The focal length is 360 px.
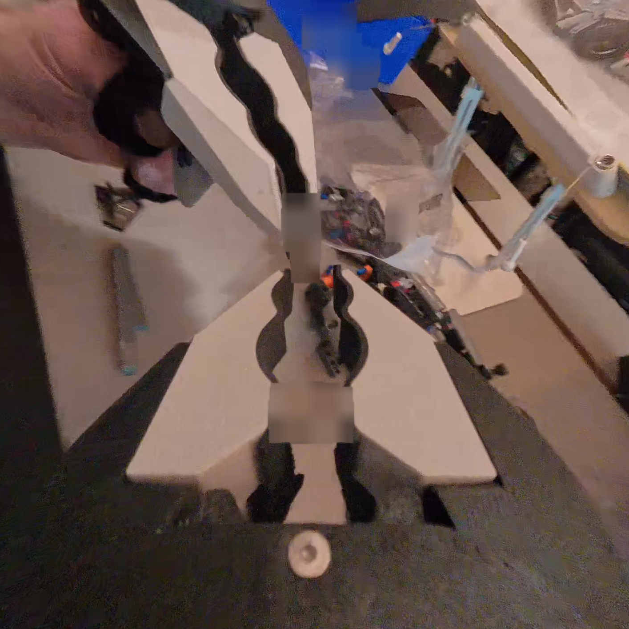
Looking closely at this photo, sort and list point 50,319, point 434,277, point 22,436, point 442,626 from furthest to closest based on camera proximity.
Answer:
point 434,277
point 50,319
point 22,436
point 442,626

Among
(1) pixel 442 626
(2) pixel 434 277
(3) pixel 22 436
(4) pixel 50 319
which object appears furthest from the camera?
(2) pixel 434 277

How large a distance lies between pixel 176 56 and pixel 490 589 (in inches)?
6.32

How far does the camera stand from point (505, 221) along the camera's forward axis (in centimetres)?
53.2

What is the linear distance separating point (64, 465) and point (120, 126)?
13.1cm

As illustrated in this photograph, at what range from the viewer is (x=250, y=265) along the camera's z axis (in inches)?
12.21

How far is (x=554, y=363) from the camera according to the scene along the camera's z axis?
15.75 inches

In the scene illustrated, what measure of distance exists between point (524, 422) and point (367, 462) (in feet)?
0.109

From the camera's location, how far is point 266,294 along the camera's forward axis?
113 millimetres

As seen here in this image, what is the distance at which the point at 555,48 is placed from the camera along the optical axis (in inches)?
10.95

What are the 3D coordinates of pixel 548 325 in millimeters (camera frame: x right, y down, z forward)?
(283, 12, 434)

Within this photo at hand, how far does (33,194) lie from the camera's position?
0.871ft

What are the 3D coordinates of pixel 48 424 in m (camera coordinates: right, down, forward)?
(-0.142, 0.058, 0.192)

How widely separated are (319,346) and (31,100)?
227 millimetres

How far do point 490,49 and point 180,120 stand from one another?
0.312 m

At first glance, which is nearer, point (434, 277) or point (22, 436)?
point (22, 436)

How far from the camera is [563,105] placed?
27.0 cm

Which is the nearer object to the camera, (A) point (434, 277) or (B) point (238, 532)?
(B) point (238, 532)

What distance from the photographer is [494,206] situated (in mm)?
547

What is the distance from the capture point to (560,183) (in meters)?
0.280

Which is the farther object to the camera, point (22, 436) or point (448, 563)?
point (22, 436)

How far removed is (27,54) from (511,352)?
0.436m

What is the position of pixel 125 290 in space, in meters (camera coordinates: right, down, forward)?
(-0.133, -0.017, 0.251)
